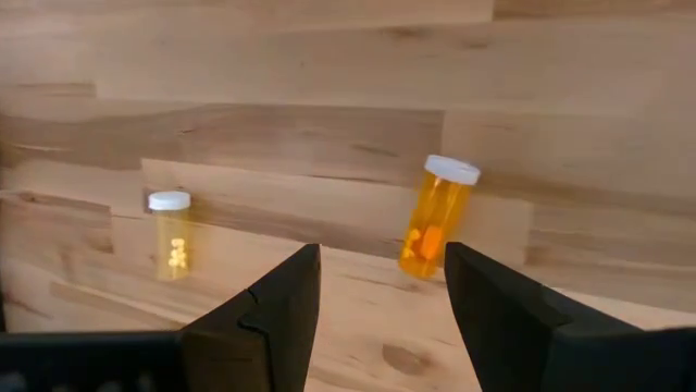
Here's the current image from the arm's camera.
Consider two statements: the yellow bottle @ column 169, row 231 is to the right of the orange bottle @ column 436, row 218, and the yellow bottle @ column 169, row 231 is to the left of the orange bottle @ column 436, row 218. Which statement holds, the first claim or the second claim? Return JSON.

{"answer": "the second claim"}

On a mirror-reversed display of this view, which side of the yellow bottle @ column 169, row 231 would the orange bottle @ column 436, row 218 show up on, left or right? Return JSON.

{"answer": "left"}

